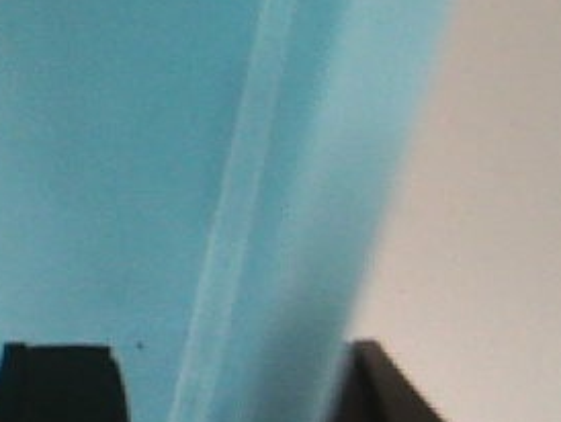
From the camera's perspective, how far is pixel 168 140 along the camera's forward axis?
170 millimetres

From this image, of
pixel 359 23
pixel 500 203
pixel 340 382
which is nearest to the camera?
pixel 340 382

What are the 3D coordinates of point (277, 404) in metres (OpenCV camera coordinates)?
(0.000, 0.021, 0.110)

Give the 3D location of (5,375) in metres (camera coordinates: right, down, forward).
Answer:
(-0.027, 0.016, 0.101)

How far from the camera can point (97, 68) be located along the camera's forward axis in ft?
0.544

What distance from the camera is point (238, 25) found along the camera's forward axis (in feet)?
0.543

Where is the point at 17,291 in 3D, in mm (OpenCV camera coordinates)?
(-46, 14, 174)

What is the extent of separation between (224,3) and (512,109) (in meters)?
0.051

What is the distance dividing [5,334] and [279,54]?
0.068 meters

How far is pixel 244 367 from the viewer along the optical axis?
178mm

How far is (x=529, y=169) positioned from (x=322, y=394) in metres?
0.084

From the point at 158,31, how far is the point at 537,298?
0.261 feet

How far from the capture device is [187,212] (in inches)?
6.80

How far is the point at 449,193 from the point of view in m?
0.177

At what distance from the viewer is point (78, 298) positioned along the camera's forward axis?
0.175 metres

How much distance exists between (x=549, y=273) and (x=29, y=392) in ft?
0.354

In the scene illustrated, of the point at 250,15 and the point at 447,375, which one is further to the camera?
the point at 447,375

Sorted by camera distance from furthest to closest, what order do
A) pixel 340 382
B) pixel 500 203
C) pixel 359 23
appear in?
pixel 500 203
pixel 359 23
pixel 340 382

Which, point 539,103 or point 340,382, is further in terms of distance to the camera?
point 539,103

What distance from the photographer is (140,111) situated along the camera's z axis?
168mm

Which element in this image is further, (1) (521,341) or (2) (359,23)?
(1) (521,341)

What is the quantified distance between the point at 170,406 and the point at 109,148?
0.048 m

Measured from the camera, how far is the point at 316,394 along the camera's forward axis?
0.106 metres
